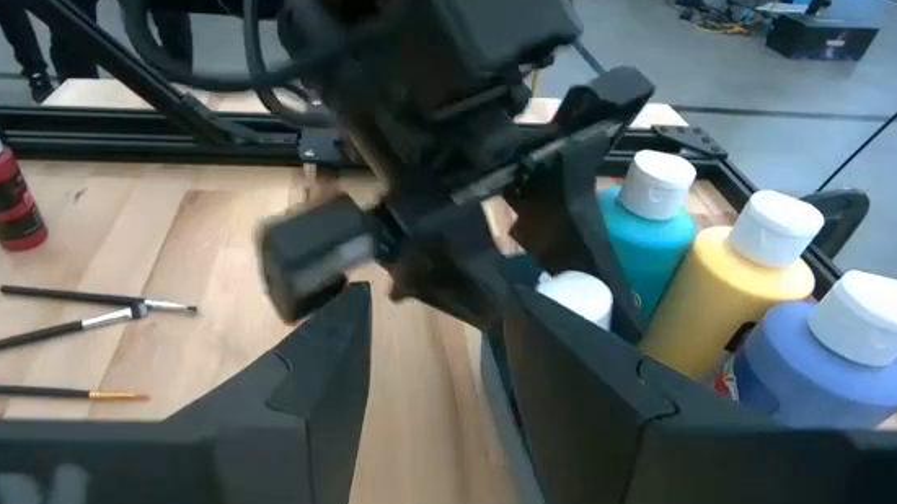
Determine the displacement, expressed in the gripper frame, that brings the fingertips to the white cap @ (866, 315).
It's 14.6 centimeters to the right, 2.6 centimeters down and 6.0 centimeters forward.
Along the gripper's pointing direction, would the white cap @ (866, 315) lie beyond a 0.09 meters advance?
No.
